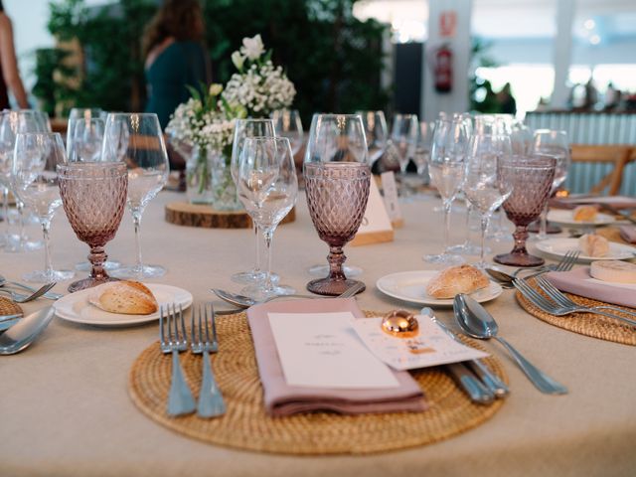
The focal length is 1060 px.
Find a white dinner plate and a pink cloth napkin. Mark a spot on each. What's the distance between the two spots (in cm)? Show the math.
White dinner plate: pixel (105, 318), depth ≈ 125.0 cm
Pink cloth napkin: pixel (321, 396), depth ≈ 100.7 cm
Difference across the image ≈ 26.0 cm
Depth difference = 125.0 - 100.7 = 24.3 cm
Total distance = √(difference across the image² + depth difference²) = √(26.0² + 24.3²) = 35.6 cm
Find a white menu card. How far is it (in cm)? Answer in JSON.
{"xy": [414, 346], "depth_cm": 112.3}
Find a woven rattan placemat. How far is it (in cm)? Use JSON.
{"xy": [295, 426], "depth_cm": 98.7}
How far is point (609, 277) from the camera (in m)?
1.383
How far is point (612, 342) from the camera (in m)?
1.225
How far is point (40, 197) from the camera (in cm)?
151.6
